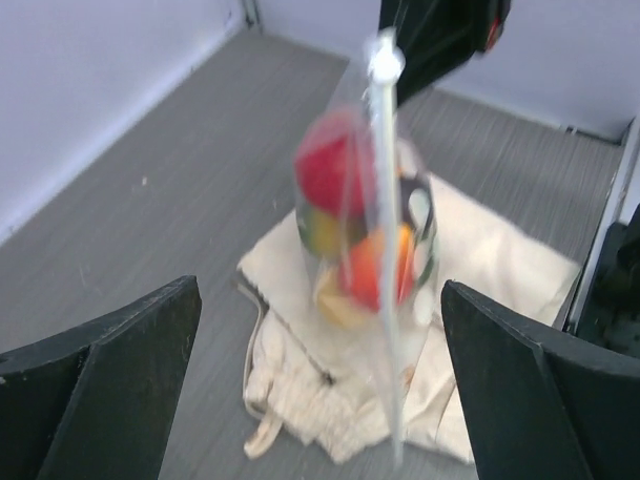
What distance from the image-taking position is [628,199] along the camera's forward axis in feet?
1.793

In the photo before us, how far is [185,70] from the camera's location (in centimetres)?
76.1

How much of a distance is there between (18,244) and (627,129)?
3.011 feet

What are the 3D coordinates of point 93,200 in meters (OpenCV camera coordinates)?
(-0.339, -0.060, 0.617)

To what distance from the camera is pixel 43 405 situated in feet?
0.221

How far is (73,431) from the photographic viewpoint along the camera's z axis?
7.6 cm

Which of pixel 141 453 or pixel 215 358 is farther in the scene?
pixel 215 358

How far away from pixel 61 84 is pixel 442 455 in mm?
695

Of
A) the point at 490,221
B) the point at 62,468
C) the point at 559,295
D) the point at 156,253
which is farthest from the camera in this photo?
the point at 156,253

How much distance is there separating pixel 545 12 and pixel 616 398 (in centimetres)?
67.9

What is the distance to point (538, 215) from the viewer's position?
1.783ft

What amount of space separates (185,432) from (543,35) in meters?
0.712

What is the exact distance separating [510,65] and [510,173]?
20.3 cm

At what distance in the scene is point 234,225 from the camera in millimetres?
572

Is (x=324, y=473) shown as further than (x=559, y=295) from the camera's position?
No

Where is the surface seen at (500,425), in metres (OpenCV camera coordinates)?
(0.044, 0.046, 0.100)

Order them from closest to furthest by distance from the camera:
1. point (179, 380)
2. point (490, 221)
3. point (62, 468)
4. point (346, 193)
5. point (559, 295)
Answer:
point (62, 468), point (179, 380), point (346, 193), point (559, 295), point (490, 221)

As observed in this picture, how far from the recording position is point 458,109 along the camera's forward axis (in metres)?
0.655

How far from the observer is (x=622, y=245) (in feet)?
1.296

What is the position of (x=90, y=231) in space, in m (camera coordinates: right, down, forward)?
(-0.326, -0.012, 0.586)

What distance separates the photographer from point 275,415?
41.7 cm

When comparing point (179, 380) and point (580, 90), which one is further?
point (580, 90)

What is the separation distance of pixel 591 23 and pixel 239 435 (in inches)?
27.22
